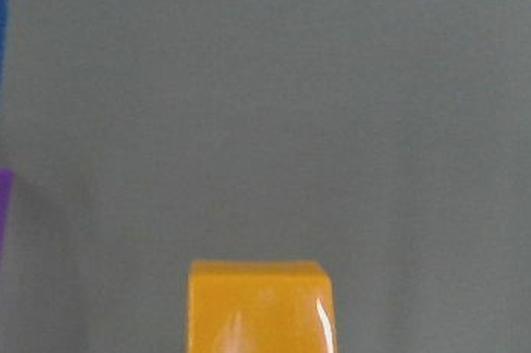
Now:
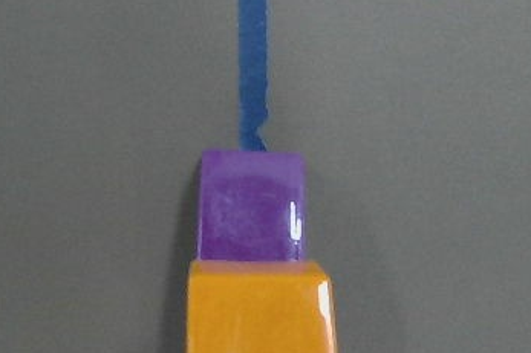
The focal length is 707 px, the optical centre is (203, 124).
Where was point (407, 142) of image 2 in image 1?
[108, 166]
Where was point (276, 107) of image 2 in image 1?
[1, 124]
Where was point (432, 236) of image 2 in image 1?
[118, 250]
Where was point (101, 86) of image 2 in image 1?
out of view
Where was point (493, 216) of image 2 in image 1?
[174, 239]
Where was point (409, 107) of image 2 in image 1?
[113, 136]
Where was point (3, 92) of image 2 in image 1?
out of view
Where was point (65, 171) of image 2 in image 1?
out of view
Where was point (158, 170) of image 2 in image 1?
out of view
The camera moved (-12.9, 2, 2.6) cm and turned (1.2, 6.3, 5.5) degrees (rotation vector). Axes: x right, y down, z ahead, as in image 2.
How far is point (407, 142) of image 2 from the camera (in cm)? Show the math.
Match in image 1: (108, 166)
Lens distortion: small
Corrected for the turn = (108, 166) rotated by (-1.2, -6.3, -5.5) degrees = (33, 195)
Shift in x = 33 − 407 = -374 px
Pixels from centre = 33 − 203 = -170 px
Depth = (focal length × move right − pixels from centre × move ahead) ÷ shift = (707 × (-12.9) − (-170) × 2.6) ÷ (-374) = (-9120.3 − (-442)) ÷ (-374) = -8678.3 ÷ (-374) = 23.2 cm
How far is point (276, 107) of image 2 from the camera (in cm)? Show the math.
Match in image 1: (1, 124)
Lens distortion: small
Corrected for the turn = (1, 124) rotated by (-1.2, -6.3, -5.5) degrees = (-84, 163)
Shift in x = -84 − 276 = -360 px
Pixels from centre = -84 − 203 = -287 px
Depth = (focal length × move right − pixels from centre × move ahead) ÷ shift = (707 × (-12.9) − (-287) × 2.6) ÷ (-360) = (-9120.3 − (-746.2)) ÷ (-360) = -8374.1 ÷ (-360) = 23.3 cm
